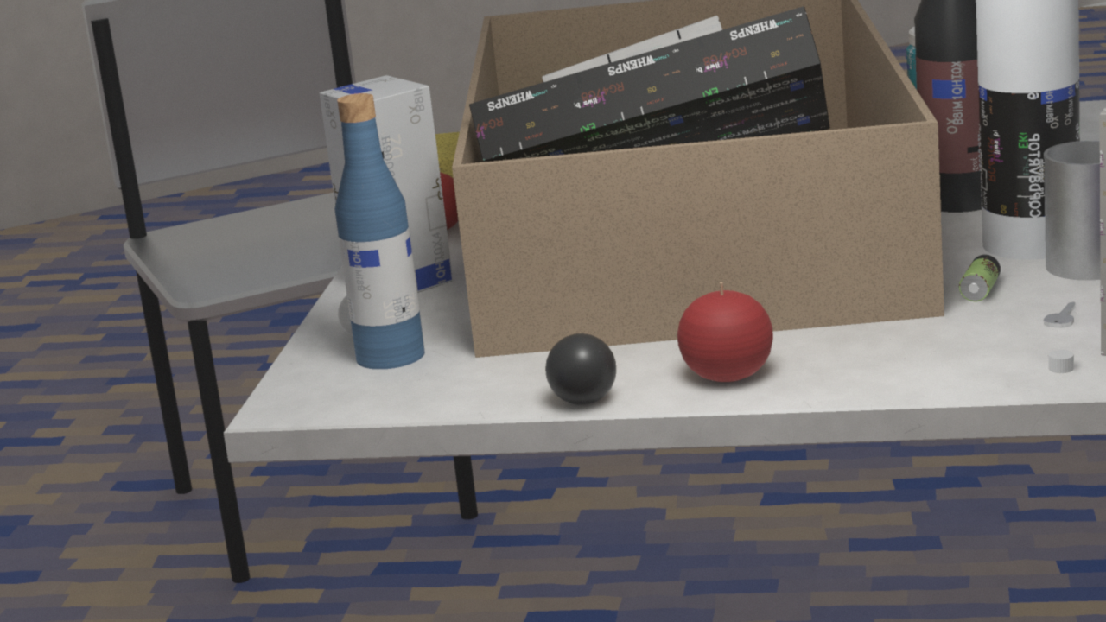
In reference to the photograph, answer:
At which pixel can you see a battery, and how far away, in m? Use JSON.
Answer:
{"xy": [979, 278], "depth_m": 1.713}

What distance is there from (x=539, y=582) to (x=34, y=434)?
1.220m

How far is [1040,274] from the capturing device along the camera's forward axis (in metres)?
1.770

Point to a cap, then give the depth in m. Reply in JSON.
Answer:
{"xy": [1061, 361], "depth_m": 1.556}

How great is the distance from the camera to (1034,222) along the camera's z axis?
1.794m

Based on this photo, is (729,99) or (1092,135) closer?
(729,99)

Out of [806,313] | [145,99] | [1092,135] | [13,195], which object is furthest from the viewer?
[13,195]

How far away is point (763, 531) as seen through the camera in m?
3.071

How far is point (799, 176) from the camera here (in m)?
1.657

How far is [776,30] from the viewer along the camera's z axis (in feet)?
5.668

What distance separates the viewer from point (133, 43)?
3179 millimetres

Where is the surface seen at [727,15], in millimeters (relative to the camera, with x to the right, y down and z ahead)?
(192, -326, 2209)

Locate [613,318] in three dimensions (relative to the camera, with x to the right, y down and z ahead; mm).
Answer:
(52, 6, 1702)

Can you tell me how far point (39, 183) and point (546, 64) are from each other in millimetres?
3097

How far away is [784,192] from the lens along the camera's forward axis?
5.451ft

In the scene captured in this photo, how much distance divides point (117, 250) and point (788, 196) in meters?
3.353

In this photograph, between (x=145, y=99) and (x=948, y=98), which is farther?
(x=145, y=99)

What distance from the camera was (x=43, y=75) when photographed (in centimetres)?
497.7

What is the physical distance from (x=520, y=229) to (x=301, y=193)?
3469mm
